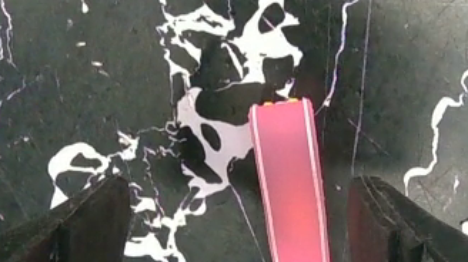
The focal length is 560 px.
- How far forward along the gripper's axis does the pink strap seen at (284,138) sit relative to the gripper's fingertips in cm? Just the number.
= 1.3
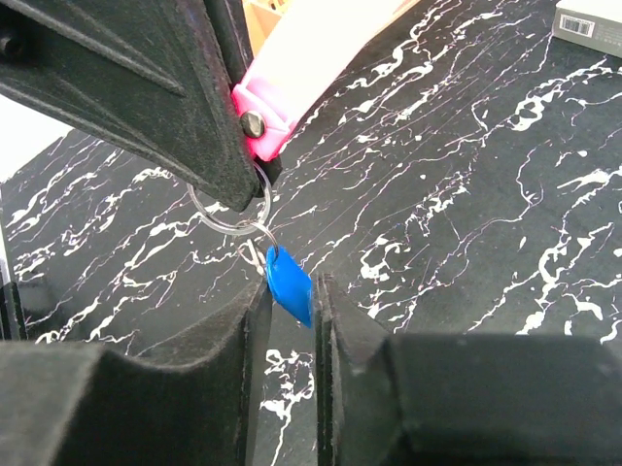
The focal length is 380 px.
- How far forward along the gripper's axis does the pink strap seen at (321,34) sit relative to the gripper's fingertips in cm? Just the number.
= 1.5
